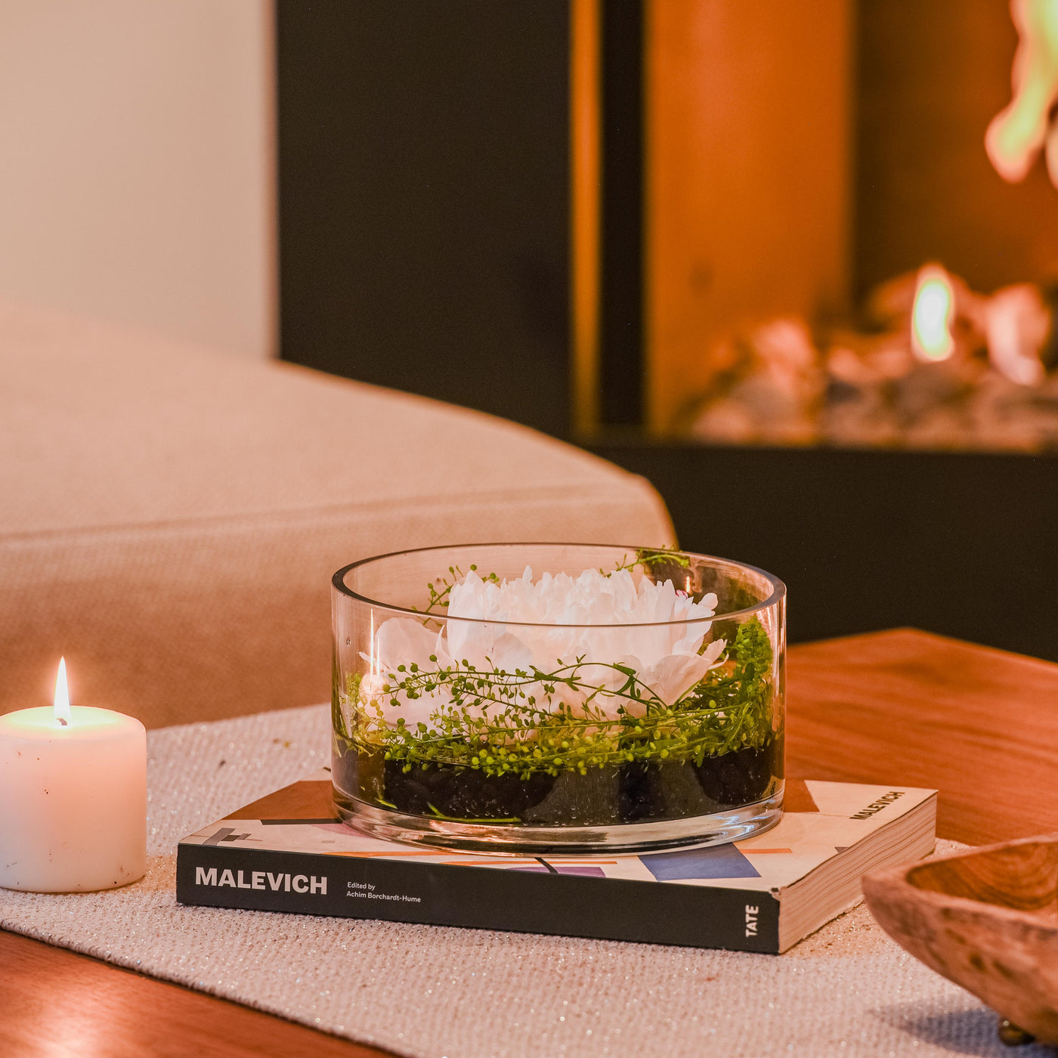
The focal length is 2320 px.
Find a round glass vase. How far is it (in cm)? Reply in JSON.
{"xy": [557, 700], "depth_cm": 98.6}
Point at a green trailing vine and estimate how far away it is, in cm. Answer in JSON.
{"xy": [562, 727], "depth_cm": 98.6}
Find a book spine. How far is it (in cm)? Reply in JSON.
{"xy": [477, 898], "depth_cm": 98.2}
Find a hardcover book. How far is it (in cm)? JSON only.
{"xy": [568, 886], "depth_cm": 97.2}
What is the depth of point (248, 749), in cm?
128.5
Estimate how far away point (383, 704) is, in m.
1.018
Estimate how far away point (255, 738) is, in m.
1.310
